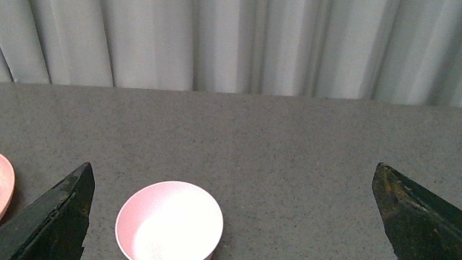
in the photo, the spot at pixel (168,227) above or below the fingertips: Below
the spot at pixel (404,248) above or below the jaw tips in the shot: Below
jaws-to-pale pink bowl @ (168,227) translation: Left 4.7 cm; down 29.4 cm; forward 21.5 cm
